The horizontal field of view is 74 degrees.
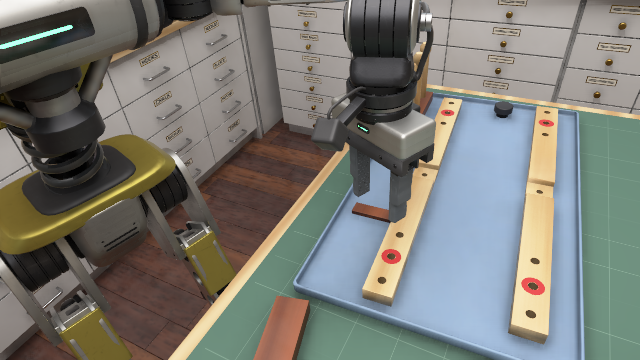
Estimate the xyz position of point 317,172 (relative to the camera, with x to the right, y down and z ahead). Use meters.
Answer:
(-0.013, -0.038, 2.149)

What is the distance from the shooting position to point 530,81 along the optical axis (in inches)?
64.91

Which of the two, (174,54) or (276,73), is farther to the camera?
(276,73)

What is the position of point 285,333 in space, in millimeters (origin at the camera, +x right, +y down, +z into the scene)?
(-38, 168, 466)

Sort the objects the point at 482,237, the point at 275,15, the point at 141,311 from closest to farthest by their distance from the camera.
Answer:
the point at 482,237 → the point at 141,311 → the point at 275,15

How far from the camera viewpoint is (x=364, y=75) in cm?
39.6

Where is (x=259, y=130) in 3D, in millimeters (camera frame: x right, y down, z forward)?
(-342, -280, 2399)

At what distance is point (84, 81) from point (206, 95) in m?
1.40

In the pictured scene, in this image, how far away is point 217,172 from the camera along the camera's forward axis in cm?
220.9

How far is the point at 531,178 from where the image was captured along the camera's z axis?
2.097ft

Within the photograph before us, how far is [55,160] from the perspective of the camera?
656 mm

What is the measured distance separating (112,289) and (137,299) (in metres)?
0.13

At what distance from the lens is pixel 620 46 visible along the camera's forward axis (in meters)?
1.46

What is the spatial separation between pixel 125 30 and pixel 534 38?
1.49 meters

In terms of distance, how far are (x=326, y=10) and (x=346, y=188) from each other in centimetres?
140.9

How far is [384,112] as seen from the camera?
406 millimetres

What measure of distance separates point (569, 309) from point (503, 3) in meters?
1.37

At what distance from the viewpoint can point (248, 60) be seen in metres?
2.16

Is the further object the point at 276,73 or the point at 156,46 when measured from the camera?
the point at 276,73

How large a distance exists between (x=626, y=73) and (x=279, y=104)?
1689mm

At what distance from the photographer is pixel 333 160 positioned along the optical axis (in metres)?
0.75

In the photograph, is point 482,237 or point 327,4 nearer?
point 482,237

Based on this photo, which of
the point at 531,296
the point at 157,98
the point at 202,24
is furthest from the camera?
the point at 202,24
